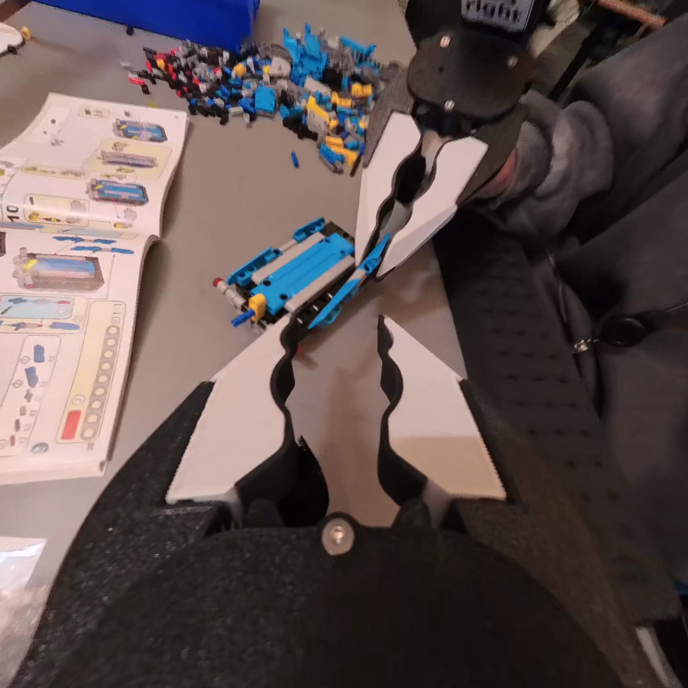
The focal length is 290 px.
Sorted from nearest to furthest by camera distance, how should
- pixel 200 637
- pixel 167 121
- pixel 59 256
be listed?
pixel 200 637, pixel 59 256, pixel 167 121

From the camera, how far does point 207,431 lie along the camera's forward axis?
75mm

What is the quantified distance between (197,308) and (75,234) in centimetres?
9.5

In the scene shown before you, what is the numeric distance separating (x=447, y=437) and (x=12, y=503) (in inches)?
8.42

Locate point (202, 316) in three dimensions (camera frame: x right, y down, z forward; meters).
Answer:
(-0.107, -0.020, 0.221)

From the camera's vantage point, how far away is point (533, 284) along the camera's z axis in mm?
299

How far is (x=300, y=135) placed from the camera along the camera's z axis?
36.3 centimetres

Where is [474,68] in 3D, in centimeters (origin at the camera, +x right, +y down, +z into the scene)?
(8.0, -16.9, 18.4)

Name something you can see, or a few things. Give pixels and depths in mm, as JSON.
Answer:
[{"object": "rod", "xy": [344, 295], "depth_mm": 181}, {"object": "open instruction booklet", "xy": [67, 261], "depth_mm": 196}, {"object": "blue bin", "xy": [162, 10], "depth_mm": 388}]

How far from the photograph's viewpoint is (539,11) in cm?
15.8

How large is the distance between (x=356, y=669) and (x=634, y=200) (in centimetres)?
41.4

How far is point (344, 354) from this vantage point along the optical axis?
0.767ft

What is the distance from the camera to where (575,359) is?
290 mm

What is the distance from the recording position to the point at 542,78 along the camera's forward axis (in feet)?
8.740

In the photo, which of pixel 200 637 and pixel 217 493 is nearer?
pixel 200 637

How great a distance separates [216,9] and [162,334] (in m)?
0.469

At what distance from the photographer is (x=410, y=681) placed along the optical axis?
0.122 feet

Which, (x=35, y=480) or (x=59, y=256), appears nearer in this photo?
(x=35, y=480)
